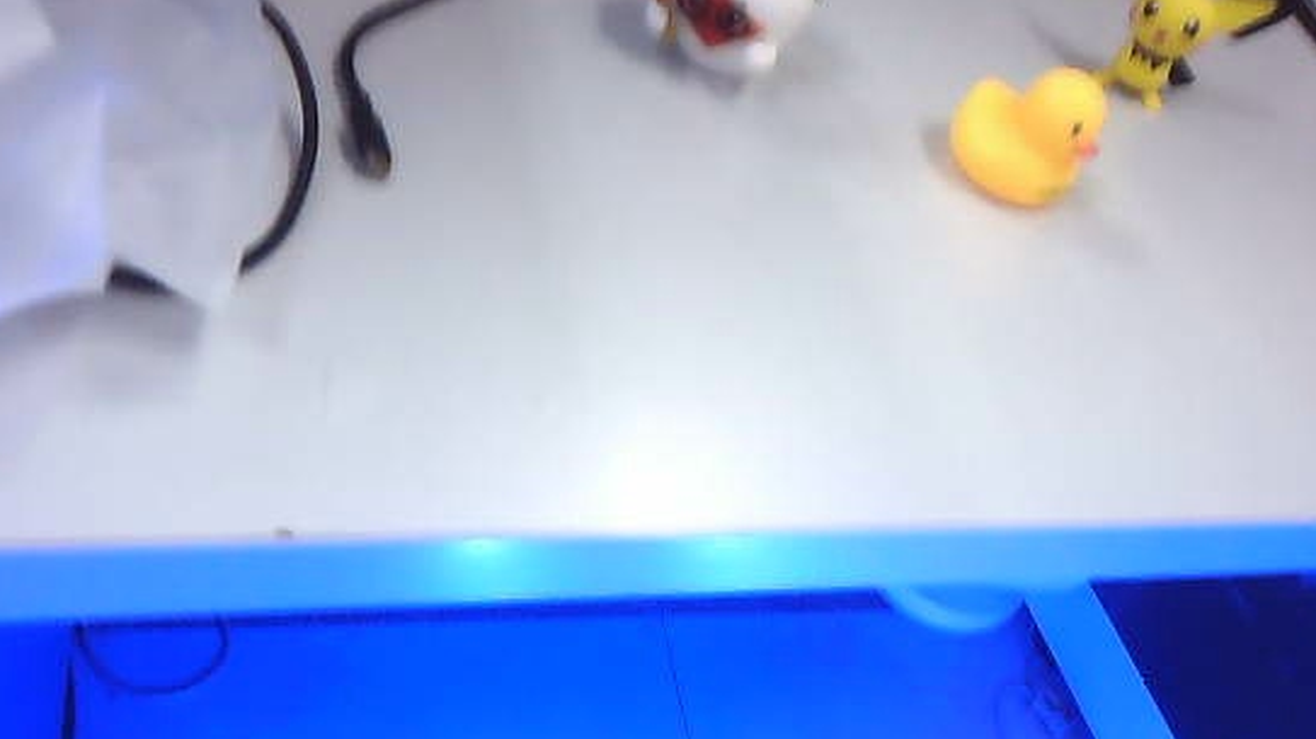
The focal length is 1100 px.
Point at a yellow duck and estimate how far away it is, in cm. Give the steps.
Position in the image: (1021, 141)
Edge pixels: (951, 136), (1096, 136)
Span in the image = 1096 - 951 = 145 px
Real span ~ 4.9 cm
Distance from the camera = focal length * real span / span in the image = 1100 * 4.9 / 145 = 37.2 cm
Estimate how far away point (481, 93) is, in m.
0.354
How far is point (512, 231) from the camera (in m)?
0.314
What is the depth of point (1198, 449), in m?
0.324
